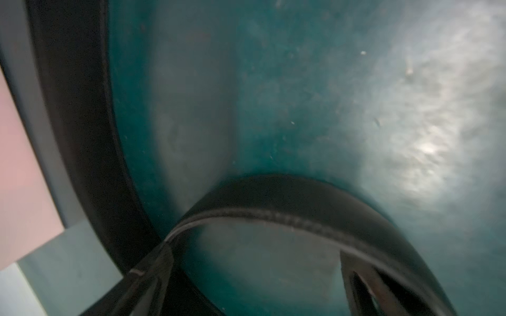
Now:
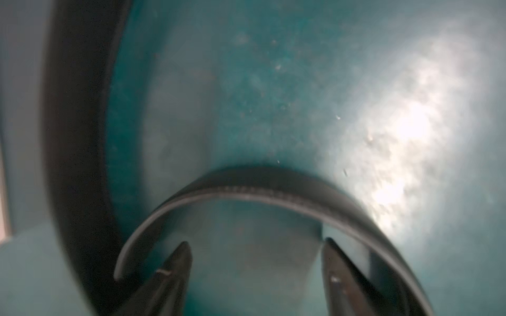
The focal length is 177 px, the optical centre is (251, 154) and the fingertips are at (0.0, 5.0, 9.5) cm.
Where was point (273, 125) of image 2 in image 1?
[282, 80]
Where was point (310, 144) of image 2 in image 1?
[329, 94]
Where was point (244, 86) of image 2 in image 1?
[242, 38]
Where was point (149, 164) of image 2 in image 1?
[163, 147]
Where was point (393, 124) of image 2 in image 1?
[443, 45]
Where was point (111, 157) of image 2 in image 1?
[125, 146]
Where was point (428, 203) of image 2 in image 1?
[498, 143]
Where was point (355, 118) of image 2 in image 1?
[387, 48]
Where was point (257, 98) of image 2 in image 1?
[259, 49]
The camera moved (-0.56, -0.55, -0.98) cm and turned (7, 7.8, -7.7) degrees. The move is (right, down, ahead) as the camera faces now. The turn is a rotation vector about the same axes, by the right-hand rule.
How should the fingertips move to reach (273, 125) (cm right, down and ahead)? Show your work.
Match in image 1: (282, 80)
Lens distortion: small, but non-square pixels can throw off triangulation
Estimated depth ≈ 9.4 cm
Right of the camera = (x − centre x) × depth / focal length = (273 − 251) × 9.4 / 177 = 1.2 cm
Down from the camera = (y − centre y) × depth / focal length = (125 − 154) × 9.4 / 177 = -1.5 cm
Offset = (right, down, depth) − fingertips = (1.2, -1.5, 9.4) − (0.0, 5.0, 9.5) = (1.2, -6.5, -0.1) cm
Is that point where the fingertips would close? no
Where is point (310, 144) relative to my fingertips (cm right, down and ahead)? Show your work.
Match in image 1: (329, 94)
Lens distortion: small, but non-square pixels can throw off triangulation
Estimated depth ≈ 9.2 cm
Right of the camera = (x − centre x) × depth / focal length = (310 − 251) × 9.2 / 177 = 3.1 cm
Down from the camera = (y − centre y) × depth / focal length = (144 − 154) × 9.2 / 177 = -0.5 cm
Offset = (right, down, depth) − fingertips = (3.1, -0.5, 9.2) − (0.0, 5.0, 9.5) = (3.1, -5.5, -0.3) cm
Is that point where the fingertips would close? no
